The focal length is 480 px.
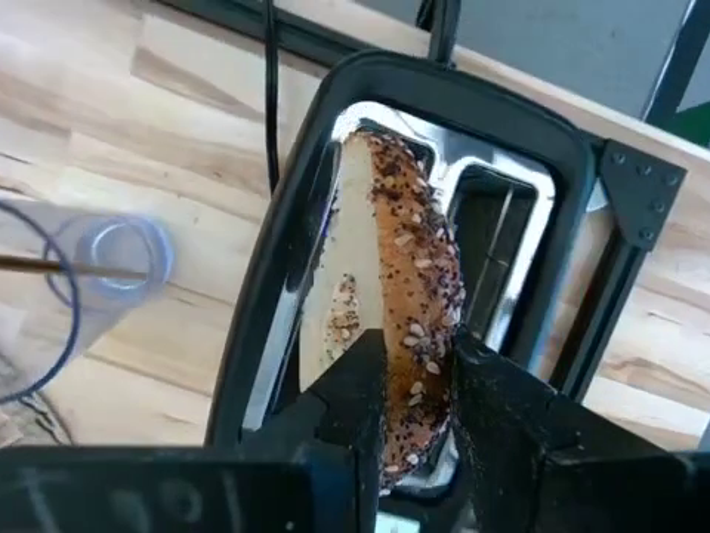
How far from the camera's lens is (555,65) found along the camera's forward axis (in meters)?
1.112

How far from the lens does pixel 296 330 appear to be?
0.194 meters

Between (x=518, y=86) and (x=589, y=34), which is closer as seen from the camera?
(x=518, y=86)

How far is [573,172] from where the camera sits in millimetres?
186

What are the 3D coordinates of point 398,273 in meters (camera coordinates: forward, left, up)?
(0.104, -0.010, -0.001)

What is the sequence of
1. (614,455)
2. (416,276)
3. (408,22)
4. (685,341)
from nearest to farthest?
(614,455) < (416,276) < (408,22) < (685,341)

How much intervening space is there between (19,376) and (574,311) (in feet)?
1.339

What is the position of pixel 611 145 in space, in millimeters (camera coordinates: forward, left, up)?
(323, -178, 84)

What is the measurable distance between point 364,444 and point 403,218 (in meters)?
0.055

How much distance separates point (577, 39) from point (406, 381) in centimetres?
126.2

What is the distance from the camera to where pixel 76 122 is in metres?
0.322

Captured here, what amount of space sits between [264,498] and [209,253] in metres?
0.319

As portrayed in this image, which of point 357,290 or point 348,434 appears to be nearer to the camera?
point 348,434

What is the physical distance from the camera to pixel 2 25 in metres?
0.311

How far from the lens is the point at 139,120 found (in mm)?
323

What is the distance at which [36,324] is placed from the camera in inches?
13.50

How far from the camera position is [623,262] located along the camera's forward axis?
13.55 inches

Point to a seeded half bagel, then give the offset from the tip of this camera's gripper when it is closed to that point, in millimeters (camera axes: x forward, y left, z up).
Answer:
(397,348), offset (-10, 6, 2)
